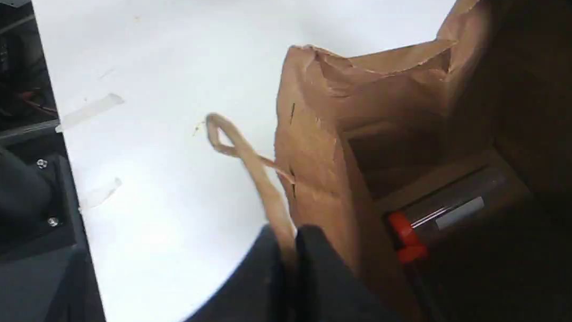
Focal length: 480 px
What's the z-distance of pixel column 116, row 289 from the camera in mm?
469 millimetres
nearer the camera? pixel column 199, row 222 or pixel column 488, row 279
pixel column 488, row 279
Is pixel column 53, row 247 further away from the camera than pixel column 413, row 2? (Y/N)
N
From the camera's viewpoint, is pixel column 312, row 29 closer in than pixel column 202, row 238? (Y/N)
N
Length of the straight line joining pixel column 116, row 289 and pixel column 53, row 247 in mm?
74 millimetres
